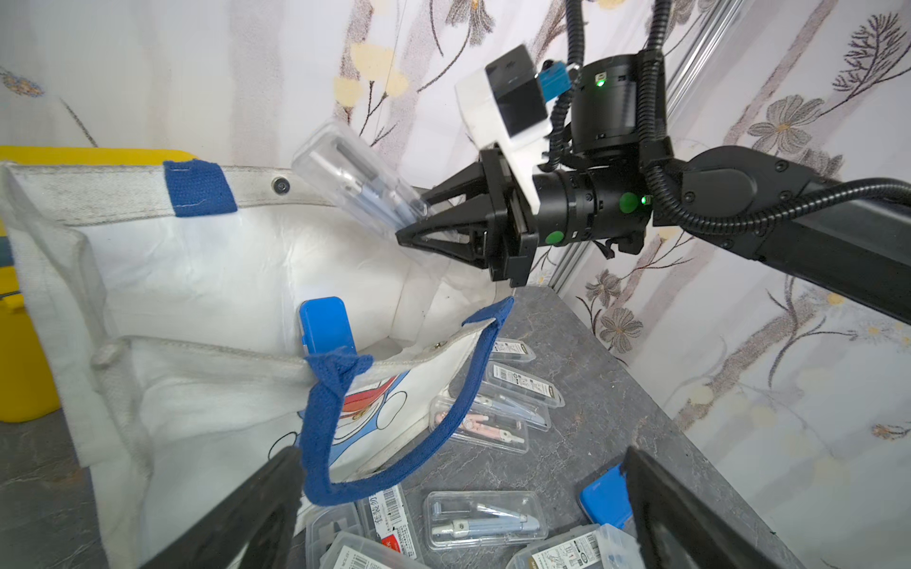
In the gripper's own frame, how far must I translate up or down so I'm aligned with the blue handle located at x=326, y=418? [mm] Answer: Go 41 millimetres down.
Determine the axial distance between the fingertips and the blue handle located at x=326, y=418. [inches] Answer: About 2.0 inches.
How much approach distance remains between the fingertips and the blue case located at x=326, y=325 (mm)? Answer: It's 224 millimetres.
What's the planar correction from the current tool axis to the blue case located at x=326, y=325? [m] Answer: Shift 0.148 metres left and 0.108 metres down.
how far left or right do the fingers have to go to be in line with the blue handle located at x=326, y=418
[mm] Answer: From here, 69 millimetres left.
